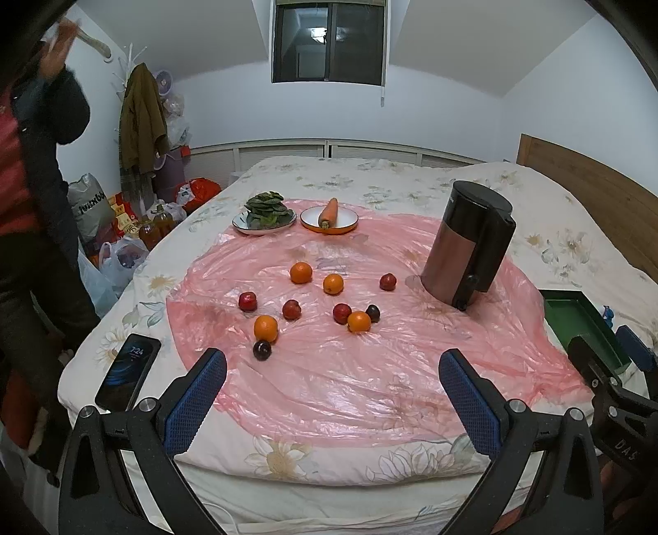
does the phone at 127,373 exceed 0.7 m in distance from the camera No
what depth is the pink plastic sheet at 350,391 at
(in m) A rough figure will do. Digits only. 0.31
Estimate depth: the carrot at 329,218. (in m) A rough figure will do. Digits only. 0.68
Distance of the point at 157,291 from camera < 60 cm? Yes
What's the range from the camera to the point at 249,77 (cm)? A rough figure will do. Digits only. 154
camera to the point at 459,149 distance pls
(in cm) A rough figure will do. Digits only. 190
